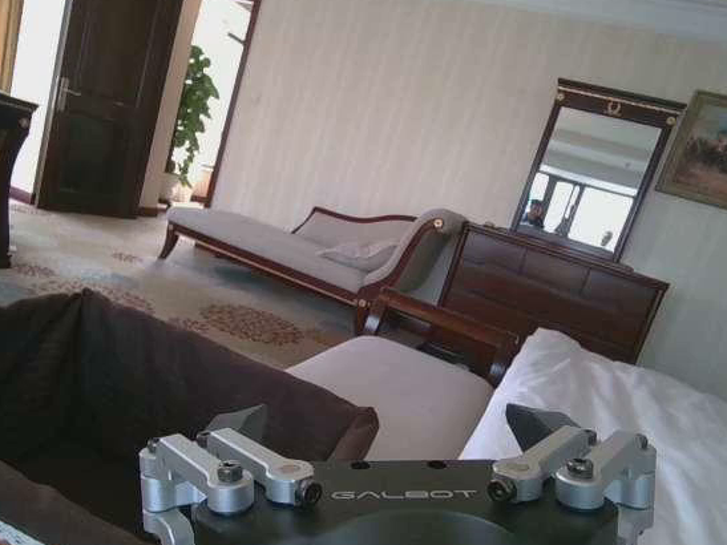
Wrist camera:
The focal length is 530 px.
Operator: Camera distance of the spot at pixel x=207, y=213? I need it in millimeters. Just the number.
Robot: 3542
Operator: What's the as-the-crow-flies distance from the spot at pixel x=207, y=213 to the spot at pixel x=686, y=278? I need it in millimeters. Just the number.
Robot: 3059
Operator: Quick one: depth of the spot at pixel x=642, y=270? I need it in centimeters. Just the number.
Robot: 325.1
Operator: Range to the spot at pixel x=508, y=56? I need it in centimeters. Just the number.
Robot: 345.2
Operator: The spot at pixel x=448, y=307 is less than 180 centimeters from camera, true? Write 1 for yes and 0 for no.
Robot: 0
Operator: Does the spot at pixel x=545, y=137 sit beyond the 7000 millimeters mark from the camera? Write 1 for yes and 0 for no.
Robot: 0
